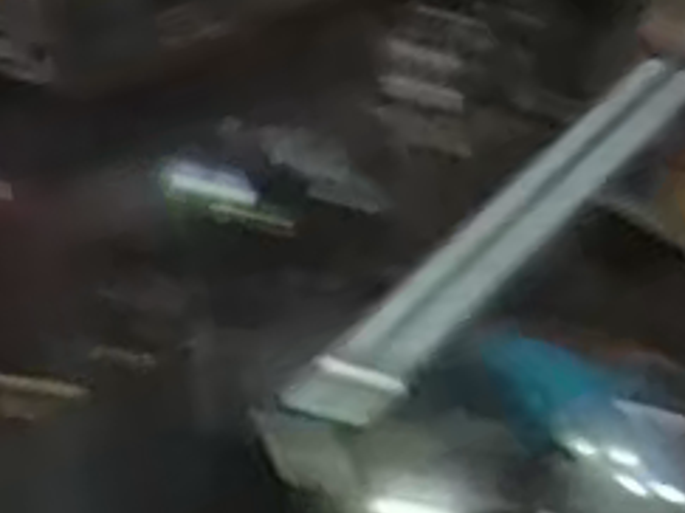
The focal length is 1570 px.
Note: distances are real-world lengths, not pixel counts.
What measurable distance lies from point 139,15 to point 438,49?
13.8cm

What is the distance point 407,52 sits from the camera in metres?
0.665

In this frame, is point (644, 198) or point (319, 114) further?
point (644, 198)

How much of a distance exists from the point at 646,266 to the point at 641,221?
0.062 m

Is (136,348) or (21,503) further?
(21,503)

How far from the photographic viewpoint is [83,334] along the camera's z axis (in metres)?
0.634

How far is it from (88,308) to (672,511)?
0.796 ft

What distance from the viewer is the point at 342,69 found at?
674 mm

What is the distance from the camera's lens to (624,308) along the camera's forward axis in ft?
6.103

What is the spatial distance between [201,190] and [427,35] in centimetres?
12.9

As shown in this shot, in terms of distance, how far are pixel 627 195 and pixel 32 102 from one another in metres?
1.266

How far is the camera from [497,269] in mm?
499

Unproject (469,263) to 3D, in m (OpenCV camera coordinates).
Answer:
(0.040, 0.002, 0.501)

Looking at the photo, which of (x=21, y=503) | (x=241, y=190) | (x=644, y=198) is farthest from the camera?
(x=644, y=198)

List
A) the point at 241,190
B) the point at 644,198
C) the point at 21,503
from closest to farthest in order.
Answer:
the point at 241,190
the point at 21,503
the point at 644,198

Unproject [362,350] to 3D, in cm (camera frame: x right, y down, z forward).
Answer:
(0.6, 3.0, 50.2)

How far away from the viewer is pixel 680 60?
0.504 metres

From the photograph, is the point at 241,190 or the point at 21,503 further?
the point at 21,503

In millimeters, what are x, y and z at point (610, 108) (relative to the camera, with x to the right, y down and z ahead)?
(87, -48, 507)

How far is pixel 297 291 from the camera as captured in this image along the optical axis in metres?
0.687

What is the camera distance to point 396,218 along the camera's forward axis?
0.673m

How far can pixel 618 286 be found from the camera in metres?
1.851

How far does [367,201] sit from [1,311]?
0.159 metres
